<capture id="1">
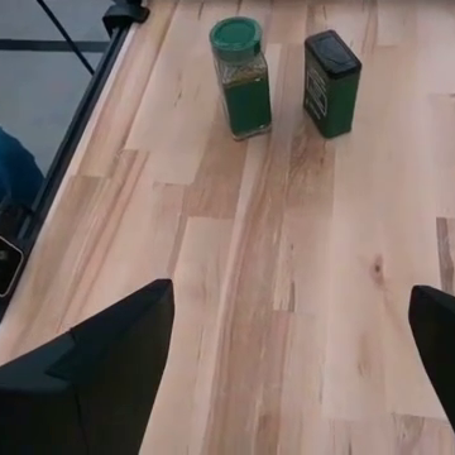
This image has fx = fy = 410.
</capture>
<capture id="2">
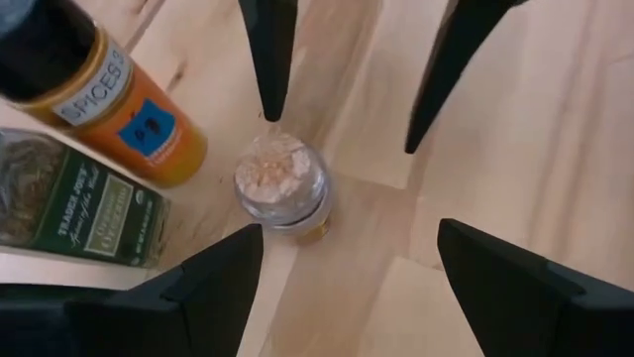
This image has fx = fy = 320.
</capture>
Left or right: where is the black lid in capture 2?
Left
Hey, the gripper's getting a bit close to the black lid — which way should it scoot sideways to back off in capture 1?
Left
